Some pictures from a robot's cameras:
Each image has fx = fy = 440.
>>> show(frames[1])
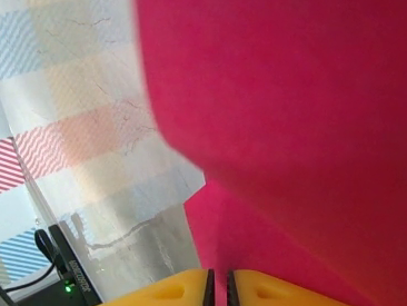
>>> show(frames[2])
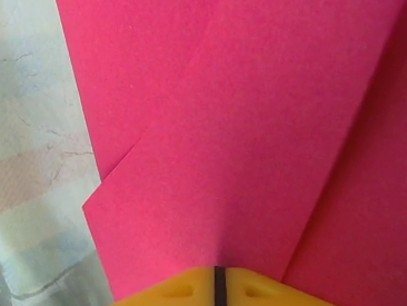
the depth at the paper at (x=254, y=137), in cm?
Looks like 6.9 cm.
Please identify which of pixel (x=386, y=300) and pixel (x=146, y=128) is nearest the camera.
Pixel (x=386, y=300), it seems.
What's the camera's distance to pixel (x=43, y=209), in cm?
The camera is 18.5 cm from pixel (x=43, y=209).
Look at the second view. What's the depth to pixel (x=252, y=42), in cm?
Roughly 6.2 cm.
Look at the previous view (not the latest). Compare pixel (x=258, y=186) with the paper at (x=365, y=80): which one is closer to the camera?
The paper at (x=365, y=80) is closer to the camera.
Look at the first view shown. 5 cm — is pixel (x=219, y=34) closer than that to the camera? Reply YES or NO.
NO
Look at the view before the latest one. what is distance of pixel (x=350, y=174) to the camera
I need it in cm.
Close to 6.1 cm.
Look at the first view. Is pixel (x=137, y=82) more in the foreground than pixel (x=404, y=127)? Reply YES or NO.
NO
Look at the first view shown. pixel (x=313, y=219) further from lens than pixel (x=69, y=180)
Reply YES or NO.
NO
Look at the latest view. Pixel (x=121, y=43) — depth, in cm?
Around 8.7 cm.
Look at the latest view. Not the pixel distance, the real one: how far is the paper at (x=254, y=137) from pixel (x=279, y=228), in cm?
It comes to 1.6 cm.
